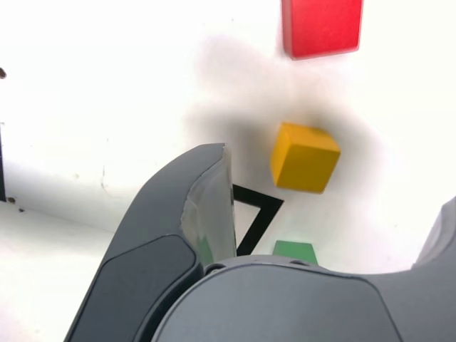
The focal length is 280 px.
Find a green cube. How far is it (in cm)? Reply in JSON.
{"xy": [293, 250], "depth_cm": 29.9}
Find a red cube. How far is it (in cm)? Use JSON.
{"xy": [322, 26], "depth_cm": 16.0}
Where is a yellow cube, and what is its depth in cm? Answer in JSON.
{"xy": [306, 158], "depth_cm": 20.7}
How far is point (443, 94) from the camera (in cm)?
21.7
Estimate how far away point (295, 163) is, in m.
0.21
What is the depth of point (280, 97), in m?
0.22
